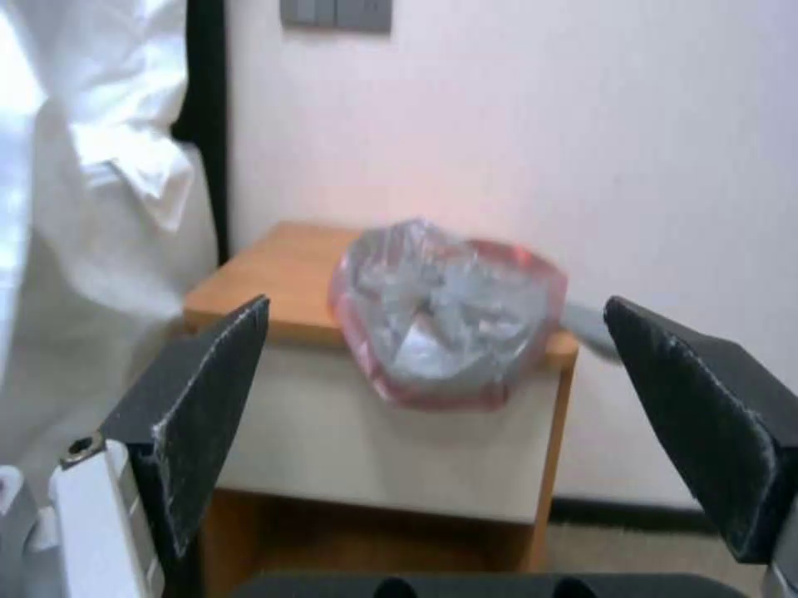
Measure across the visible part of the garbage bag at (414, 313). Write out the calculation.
Physical span ~ 20.4 cm
Opposite edges: (329, 290), (544, 349)
Span in pixels = sqrt((544 - 329)**2 + (349 - 290)**2) = 223 px
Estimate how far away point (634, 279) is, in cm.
70.1
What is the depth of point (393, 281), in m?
0.39
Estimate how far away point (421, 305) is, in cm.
35.0
